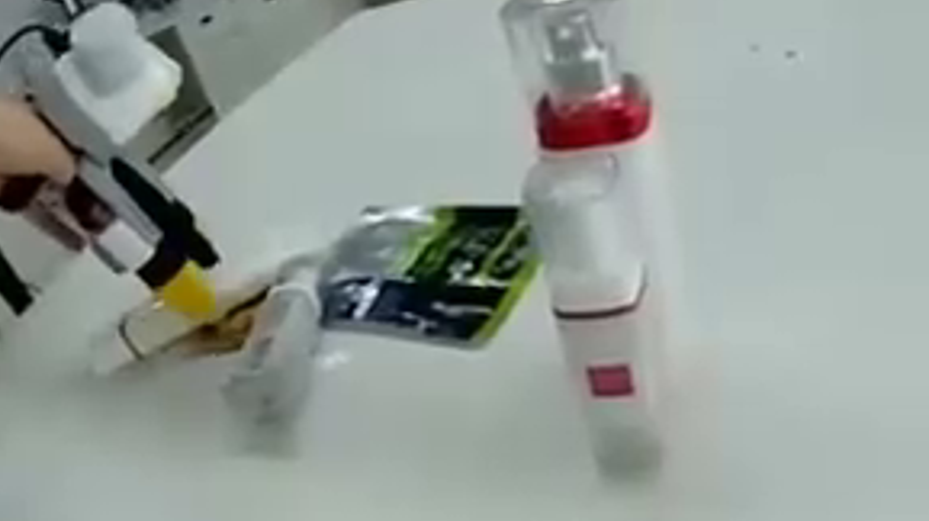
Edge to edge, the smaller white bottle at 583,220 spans 32 mm.
